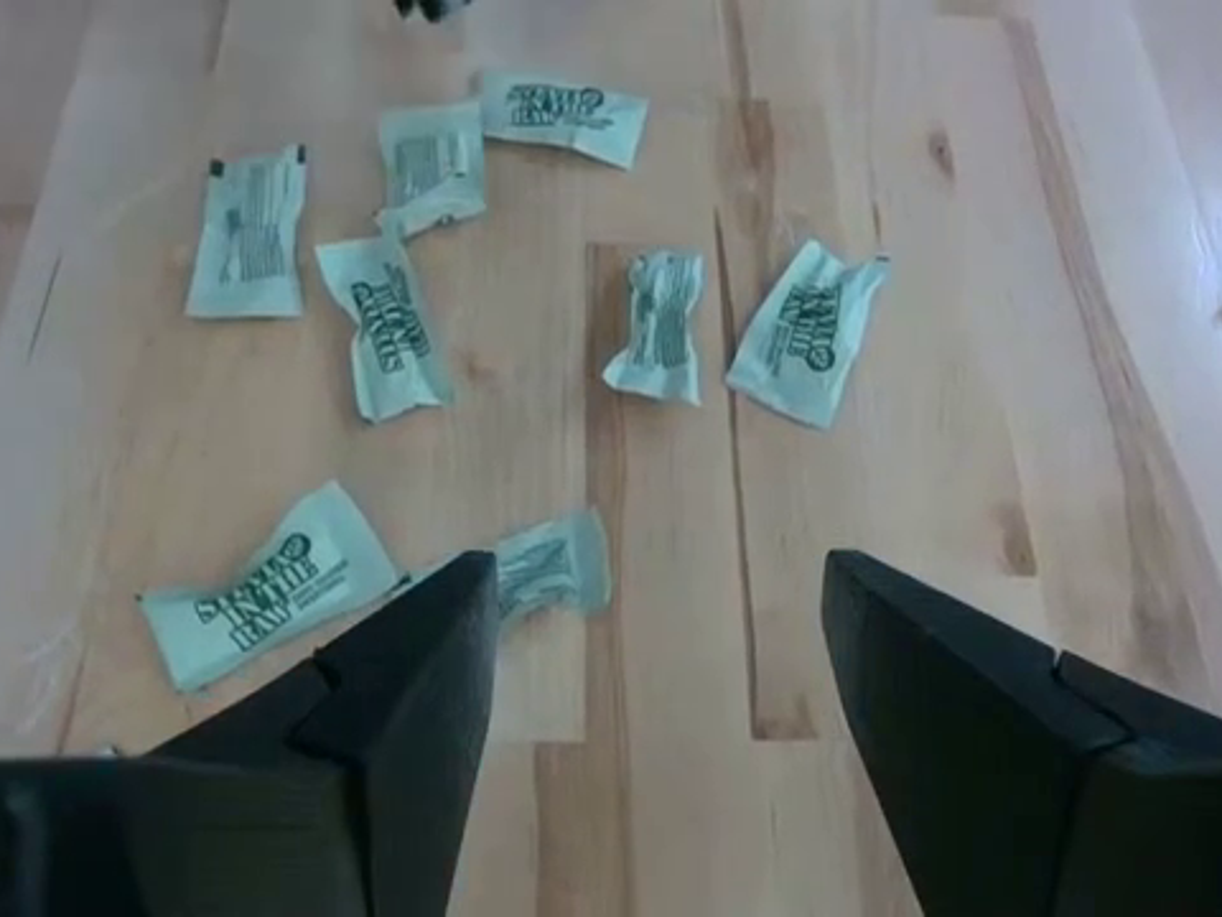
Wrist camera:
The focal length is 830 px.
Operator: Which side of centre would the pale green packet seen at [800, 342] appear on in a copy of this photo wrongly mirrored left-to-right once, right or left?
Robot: left
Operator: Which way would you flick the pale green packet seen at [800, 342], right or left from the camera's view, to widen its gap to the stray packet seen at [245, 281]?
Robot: right
